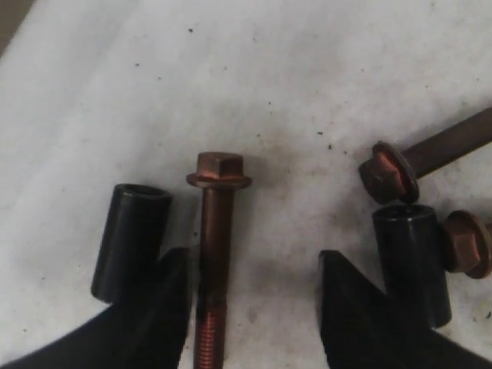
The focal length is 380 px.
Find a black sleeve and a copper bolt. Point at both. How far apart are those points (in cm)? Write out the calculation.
Black sleeve: at (131, 240), depth ≈ 11.1 cm
Copper bolt: at (218, 254), depth ≈ 11.4 cm
Difference in the image plane ≈ 2.6 cm
Depth difference = 11.4 − 11.1 = 0.3 cm
Straight-line distance = √(difference in the image plane² + depth difference²) = √(2.6² + 0.3²) = 2.6 cm
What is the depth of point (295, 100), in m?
0.12
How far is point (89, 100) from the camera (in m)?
0.12
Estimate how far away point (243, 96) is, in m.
0.12
